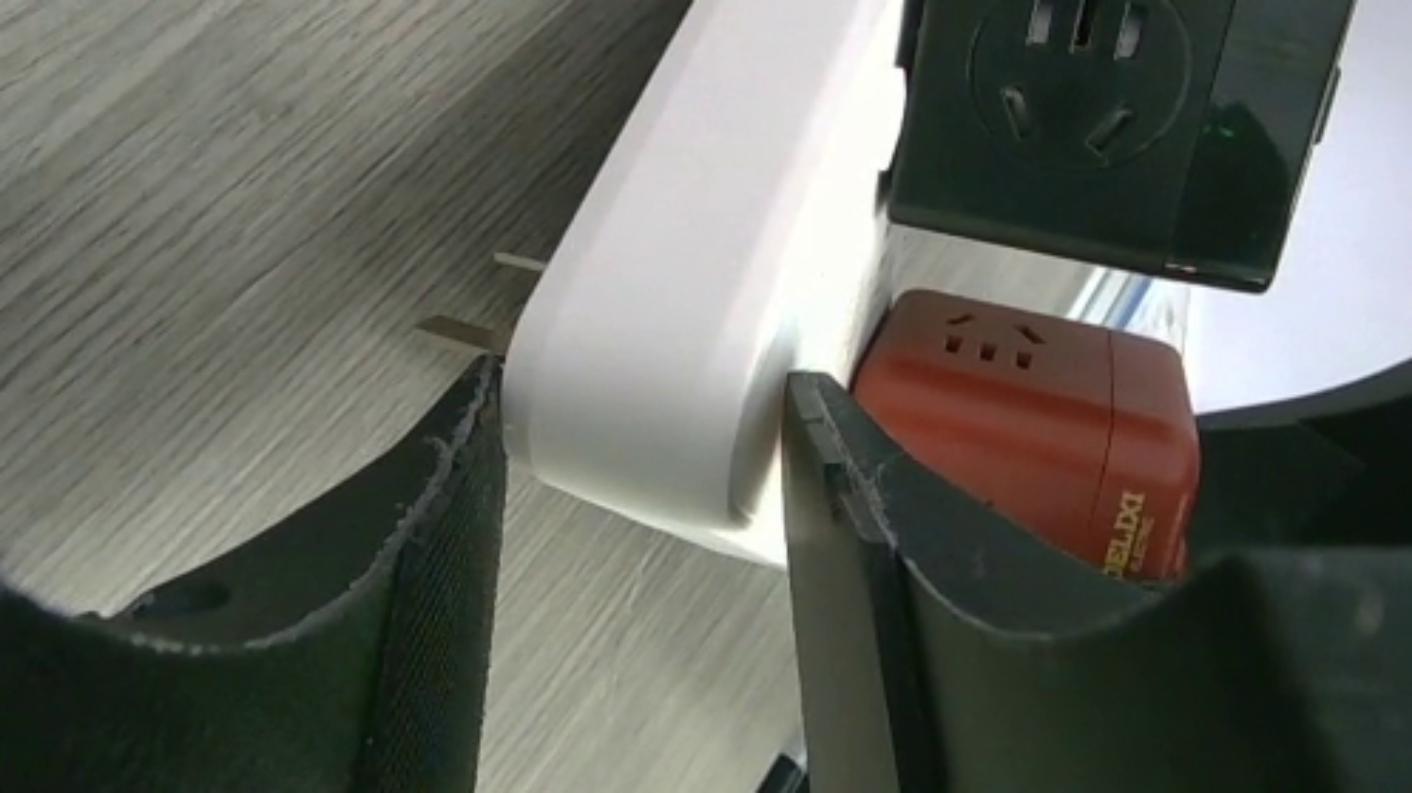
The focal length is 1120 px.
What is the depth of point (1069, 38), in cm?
15.8
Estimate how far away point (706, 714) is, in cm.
28.8
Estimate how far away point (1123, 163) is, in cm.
15.9
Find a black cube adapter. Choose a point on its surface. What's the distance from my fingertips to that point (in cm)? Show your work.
Where the fingertips would meet: at (653, 379), depth ≈ 14.9 cm
Black cube adapter: at (1126, 35), depth ≈ 15.5 cm
Forward = object depth − fingertip depth = 15.5 − 14.9 = 0.6 cm
Right of the fingertips ≈ 6.6 cm
Down from the fingertips ≈ -4.7 cm
Total distance = √(forward² + right² + down²) = √(0.6² + 6.6² + (-4.7)²) = 8.1 cm
